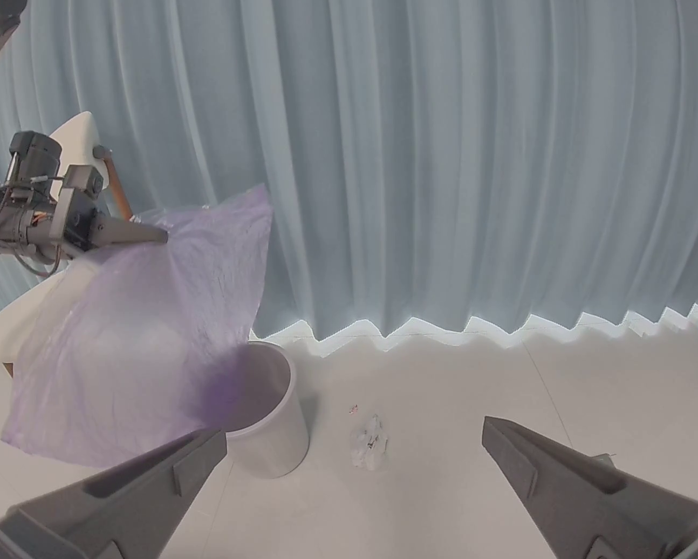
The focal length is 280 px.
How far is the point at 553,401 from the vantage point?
0.574 metres

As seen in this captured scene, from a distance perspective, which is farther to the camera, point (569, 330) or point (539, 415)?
point (569, 330)

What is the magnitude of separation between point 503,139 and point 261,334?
2.853 ft

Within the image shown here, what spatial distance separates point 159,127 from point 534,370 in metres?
1.195

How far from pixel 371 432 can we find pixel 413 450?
100 millimetres

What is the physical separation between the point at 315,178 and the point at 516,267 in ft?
1.898

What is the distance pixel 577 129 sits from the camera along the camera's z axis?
19.06 inches

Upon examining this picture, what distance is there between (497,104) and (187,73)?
0.687 metres

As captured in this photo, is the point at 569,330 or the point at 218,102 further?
the point at 569,330

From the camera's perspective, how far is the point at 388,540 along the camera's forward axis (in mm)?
363

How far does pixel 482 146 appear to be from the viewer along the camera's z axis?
0.549 metres

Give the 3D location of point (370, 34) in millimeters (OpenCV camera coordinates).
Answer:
(39, -480, 444)

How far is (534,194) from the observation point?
583mm

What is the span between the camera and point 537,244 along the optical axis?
0.649 metres

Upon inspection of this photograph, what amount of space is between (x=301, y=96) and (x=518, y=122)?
481 mm

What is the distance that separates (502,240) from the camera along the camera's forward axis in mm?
653

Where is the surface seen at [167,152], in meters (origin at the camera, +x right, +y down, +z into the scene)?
(-0.470, -0.333, 0.617)

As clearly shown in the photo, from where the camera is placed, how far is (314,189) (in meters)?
0.679

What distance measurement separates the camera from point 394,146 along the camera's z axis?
57.9 cm

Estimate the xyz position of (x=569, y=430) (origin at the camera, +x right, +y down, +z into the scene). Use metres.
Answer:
(0.524, 0.353, 0.497)
